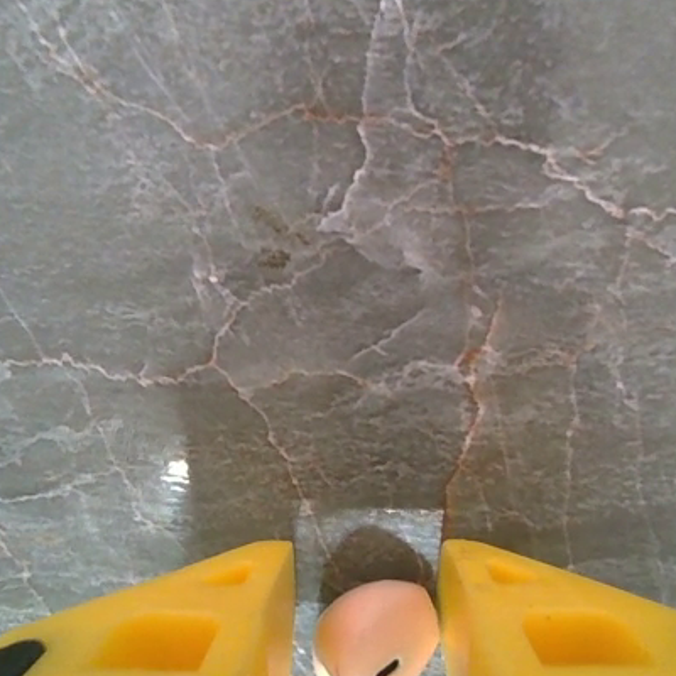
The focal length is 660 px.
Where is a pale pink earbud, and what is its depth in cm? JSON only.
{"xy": [377, 637], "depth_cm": 9.0}
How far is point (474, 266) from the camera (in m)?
0.078
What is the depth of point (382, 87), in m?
0.072
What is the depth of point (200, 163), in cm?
7.6
